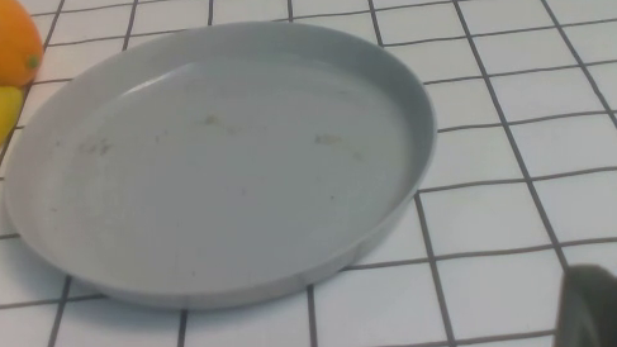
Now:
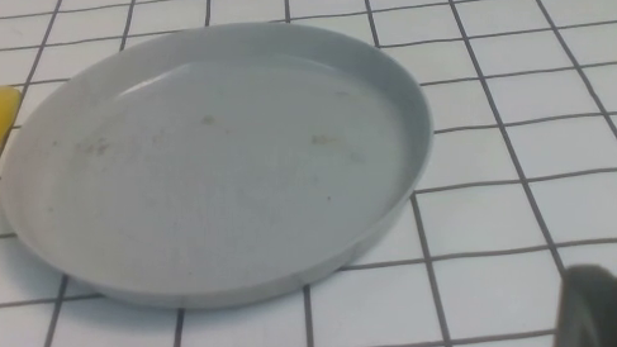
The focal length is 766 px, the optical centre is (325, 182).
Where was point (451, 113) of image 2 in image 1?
[455, 112]
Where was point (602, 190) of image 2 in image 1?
[607, 189]
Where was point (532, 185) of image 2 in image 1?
[537, 184]
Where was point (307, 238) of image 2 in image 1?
[310, 238]
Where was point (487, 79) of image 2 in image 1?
[490, 77]
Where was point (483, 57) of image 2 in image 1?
[487, 55]
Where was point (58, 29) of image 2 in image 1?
[61, 29]
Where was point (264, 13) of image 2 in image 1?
[267, 12]
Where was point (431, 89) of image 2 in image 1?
[434, 87]
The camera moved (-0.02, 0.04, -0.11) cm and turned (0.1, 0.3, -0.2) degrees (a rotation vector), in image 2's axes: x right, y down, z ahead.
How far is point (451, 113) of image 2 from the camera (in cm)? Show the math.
Same point in image 1: (455, 112)
Lens distortion: small
Without the rotation = (455, 112) rotated by (-0.1, -0.3, 0.2) degrees = (451, 114)
Shift in y = 114 − 113 = 1 px, too small to triangulate
Estimated depth ≈ 37.7 cm
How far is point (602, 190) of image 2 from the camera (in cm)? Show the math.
Same point in image 1: (607, 189)
Lens distortion: small
Without the rotation = (607, 189) rotated by (-0.1, -0.3, 0.2) degrees = (602, 191)
Shift in y = 191 − 190 = 1 px, too small to triangulate
Estimated depth ≈ 32.9 cm
